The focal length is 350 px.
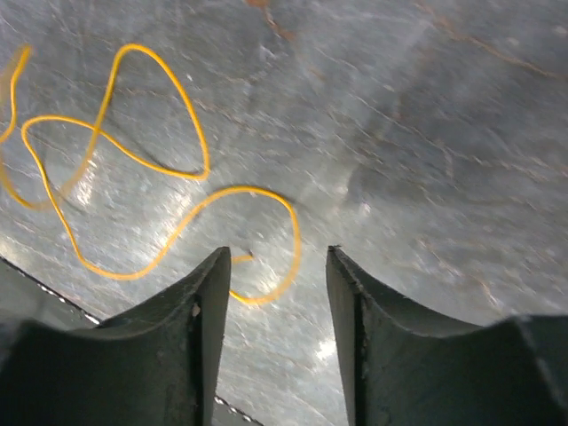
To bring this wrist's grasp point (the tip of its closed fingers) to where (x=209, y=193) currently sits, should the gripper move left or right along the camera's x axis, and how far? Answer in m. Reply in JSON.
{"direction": "left", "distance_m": 0.037}

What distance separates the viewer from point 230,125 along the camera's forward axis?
0.533ft

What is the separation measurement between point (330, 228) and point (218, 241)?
2.75 inches

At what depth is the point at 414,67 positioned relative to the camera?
12.6cm

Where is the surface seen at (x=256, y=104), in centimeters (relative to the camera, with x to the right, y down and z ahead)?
(-1.1, -4.8, 15.3)

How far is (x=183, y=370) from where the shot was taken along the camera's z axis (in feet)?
0.254

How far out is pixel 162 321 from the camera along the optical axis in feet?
0.242

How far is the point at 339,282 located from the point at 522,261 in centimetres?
9.6

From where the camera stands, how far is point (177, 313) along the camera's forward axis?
0.080 metres

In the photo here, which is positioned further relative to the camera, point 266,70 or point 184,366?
point 266,70

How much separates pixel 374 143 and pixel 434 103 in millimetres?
27

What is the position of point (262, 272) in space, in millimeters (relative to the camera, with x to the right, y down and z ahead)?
(-12, 36, 210)

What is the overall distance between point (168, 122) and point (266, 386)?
0.221 meters

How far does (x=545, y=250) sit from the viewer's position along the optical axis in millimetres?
148

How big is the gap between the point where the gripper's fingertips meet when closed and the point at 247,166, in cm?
5.0

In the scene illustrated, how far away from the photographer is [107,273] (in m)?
0.263

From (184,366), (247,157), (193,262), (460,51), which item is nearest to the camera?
(184,366)

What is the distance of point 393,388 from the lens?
0.064 m

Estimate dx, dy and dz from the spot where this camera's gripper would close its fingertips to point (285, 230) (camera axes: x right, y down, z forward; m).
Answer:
(0.004, -0.009, 0.037)

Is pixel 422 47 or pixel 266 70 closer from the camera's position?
pixel 422 47

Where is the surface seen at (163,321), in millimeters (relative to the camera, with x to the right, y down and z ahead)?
(-25, 23, 74)

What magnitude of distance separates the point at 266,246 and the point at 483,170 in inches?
4.45

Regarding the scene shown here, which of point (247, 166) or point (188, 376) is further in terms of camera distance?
point (247, 166)

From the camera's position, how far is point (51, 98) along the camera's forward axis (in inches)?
7.34

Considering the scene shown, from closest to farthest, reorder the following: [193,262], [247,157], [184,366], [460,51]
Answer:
[184,366], [460,51], [247,157], [193,262]

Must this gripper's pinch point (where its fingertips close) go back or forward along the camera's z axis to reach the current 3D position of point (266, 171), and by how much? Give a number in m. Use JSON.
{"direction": "forward", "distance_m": 0.021}

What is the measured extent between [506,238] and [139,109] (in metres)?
0.183
